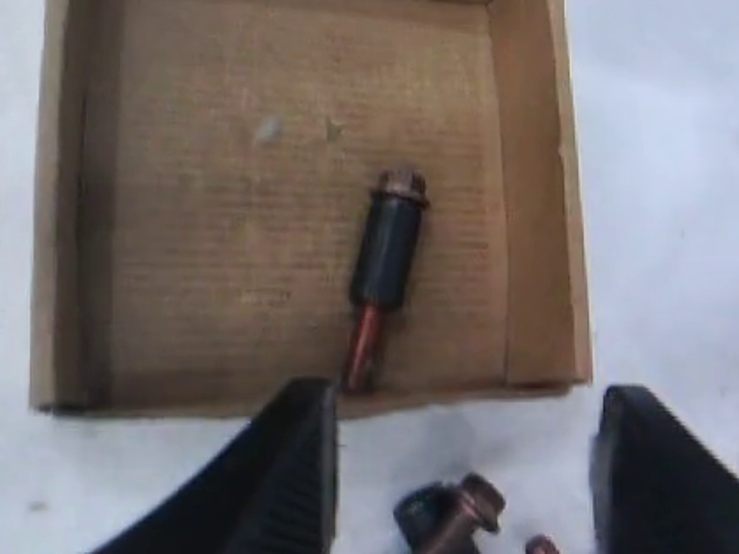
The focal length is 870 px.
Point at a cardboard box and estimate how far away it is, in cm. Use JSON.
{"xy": [540, 177], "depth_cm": 28.9}
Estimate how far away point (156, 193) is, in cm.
26.9
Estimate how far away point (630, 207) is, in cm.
33.0
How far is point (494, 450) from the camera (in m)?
0.290
